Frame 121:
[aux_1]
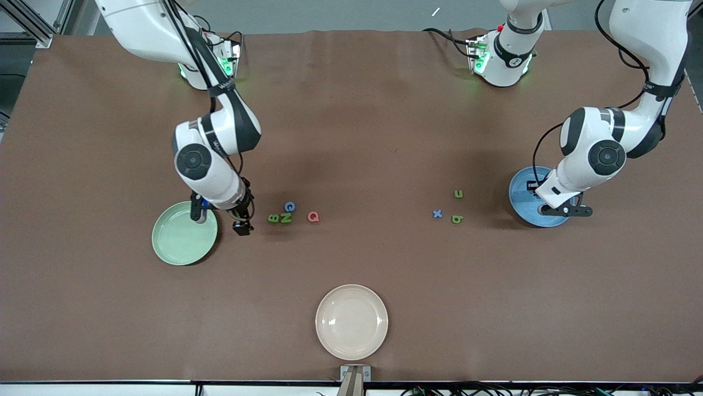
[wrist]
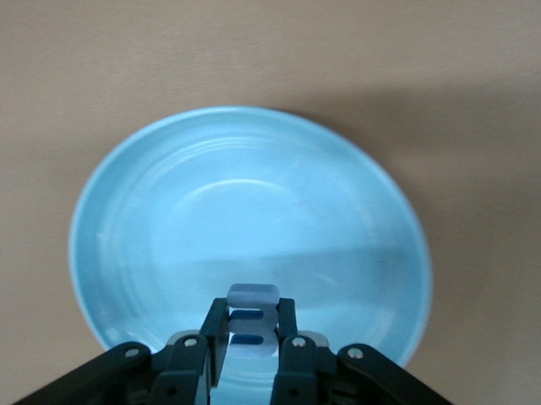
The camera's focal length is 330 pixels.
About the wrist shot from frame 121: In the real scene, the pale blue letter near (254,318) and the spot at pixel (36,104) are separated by 175 mm, point to point.
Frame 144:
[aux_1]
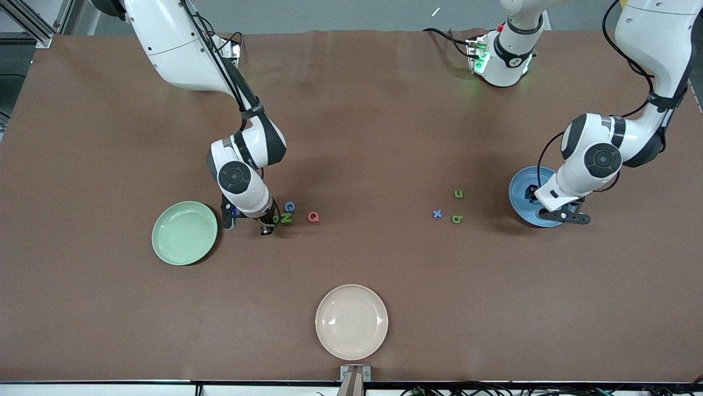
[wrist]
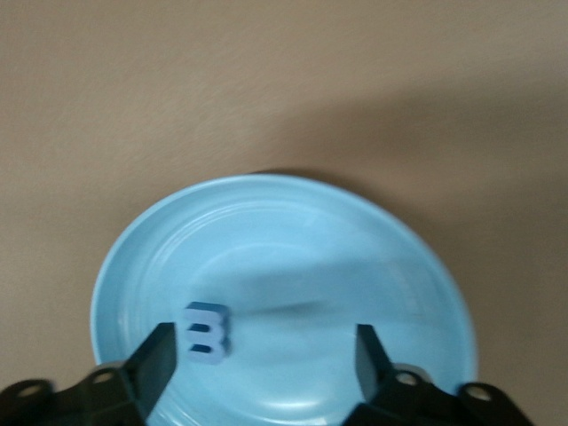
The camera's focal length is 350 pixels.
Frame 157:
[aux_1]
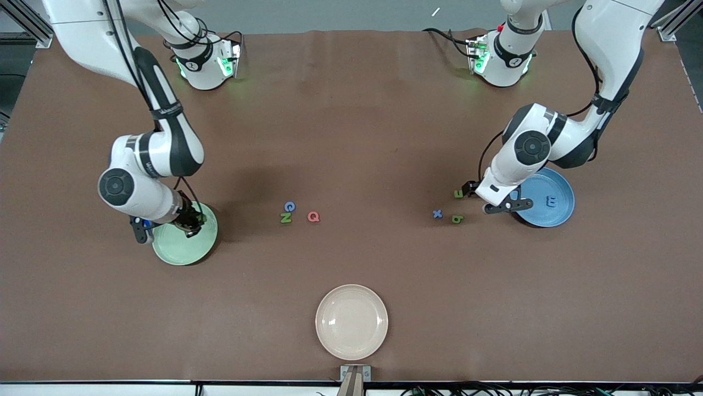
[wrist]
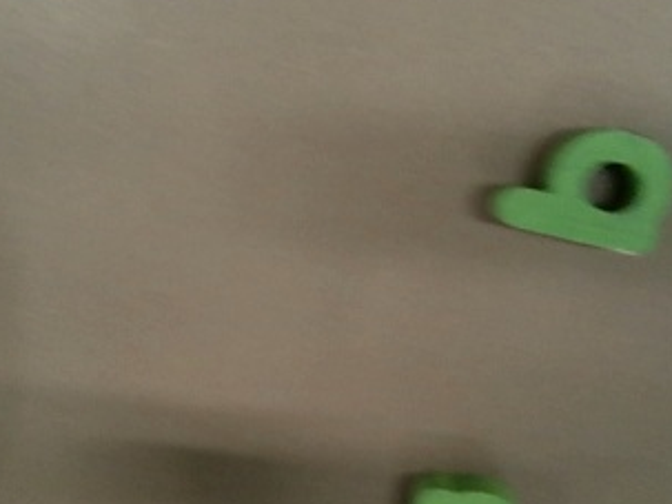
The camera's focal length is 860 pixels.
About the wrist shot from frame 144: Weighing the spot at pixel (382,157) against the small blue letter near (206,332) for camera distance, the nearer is the spot at pixel (382,157).
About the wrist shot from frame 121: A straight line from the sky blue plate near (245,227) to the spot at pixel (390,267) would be 84 mm long.
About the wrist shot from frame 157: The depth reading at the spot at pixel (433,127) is 184 mm.
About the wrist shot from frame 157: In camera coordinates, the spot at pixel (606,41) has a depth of 180 mm.
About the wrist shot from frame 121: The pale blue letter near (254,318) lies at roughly 149 mm from the camera.
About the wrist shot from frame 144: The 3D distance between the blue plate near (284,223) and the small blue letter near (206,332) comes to 79 mm.
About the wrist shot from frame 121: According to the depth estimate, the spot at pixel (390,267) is 182 mm from the camera.
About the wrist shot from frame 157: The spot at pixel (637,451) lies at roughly 201 mm from the camera.
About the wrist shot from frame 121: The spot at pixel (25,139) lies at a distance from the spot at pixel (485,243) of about 276 mm.
